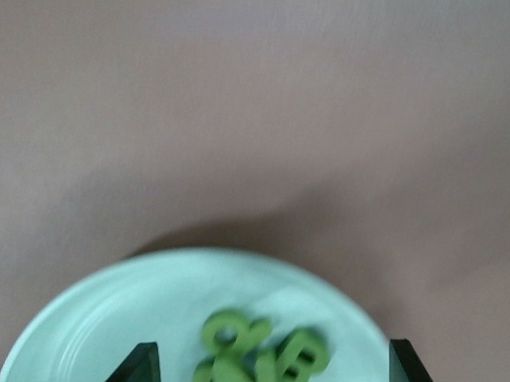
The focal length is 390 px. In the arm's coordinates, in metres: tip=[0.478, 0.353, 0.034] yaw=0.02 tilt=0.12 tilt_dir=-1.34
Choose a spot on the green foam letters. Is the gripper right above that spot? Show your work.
Green foam letters: pixel (260, 365)
Spot straight below the gripper: (277, 309)
Error right in the image ≈ -0.009 m
Error up in the image ≈ -0.024 m
Image right, in the arm's axes = (cos(yaw), sin(yaw)) = (cos(0.02), sin(0.02)) = (1.000, 0.020)
Image up, in the arm's axes = (-sin(yaw), cos(yaw)) = (-0.020, 1.000)
Move = error right × image right + error up × image up = -0.009 × (1.000, 0.020) + (-0.024) × (-0.020, 1.000) = (-0.009, -0.024) m
New position = tip + move = (0.478, 0.353) + (-0.009, -0.024) = (0.469, 0.329) m
Distance to move = √((-0.009)² + (-0.024)²) = 0.026 m
Lined up (within 0.02 m)? 0.026 ≥ 0.02, so no
